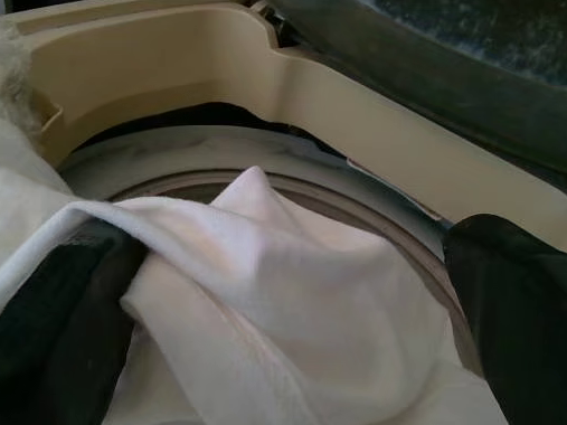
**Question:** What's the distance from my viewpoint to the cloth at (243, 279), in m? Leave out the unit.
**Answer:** 0.082

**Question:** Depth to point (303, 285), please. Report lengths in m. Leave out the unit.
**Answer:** 0.092

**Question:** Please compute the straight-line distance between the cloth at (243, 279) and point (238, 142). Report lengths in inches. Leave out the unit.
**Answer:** 16.4

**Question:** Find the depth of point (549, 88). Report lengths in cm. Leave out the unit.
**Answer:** 31.6

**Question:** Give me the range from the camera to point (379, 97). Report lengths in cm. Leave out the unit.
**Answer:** 38.0

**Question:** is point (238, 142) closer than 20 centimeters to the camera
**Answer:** nope

